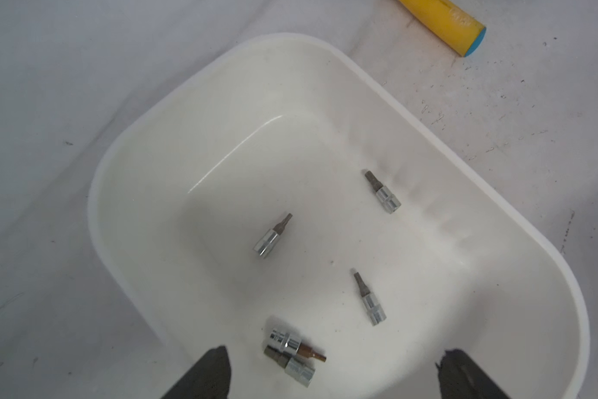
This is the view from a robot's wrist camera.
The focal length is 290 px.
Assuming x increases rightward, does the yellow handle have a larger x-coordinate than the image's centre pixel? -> yes
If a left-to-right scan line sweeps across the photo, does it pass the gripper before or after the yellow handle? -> before
